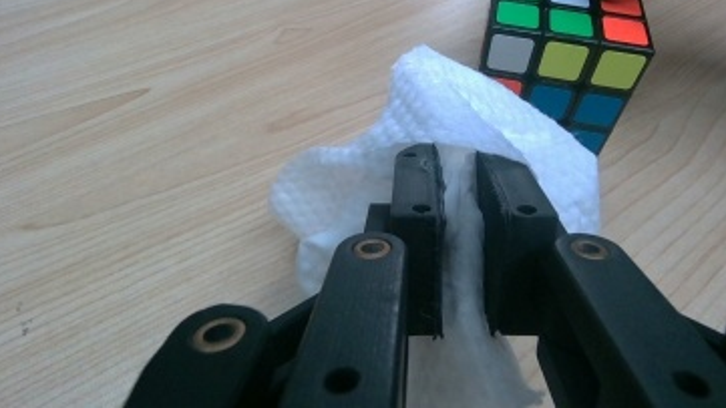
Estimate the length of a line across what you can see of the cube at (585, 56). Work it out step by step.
True span ≈ 5.8 cm
Opposite edges: (489, 8), (638, 83)
Span in pixels = √((638 − 489)² + (83 − 8)²) = 167 px
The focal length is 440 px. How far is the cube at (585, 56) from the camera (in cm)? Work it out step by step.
Depth = focal length × true span ÷ span in pixels = 440 × 5.8 ÷ 167 = 15.3 cm
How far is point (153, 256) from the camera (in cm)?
14.9
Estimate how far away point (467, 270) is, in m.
0.09
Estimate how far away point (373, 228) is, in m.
0.08
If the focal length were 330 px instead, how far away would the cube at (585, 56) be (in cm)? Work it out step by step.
Depth = focal length × true span ÷ span in pixels = 330 × 5.8 ÷ 167 = 11.5 cm
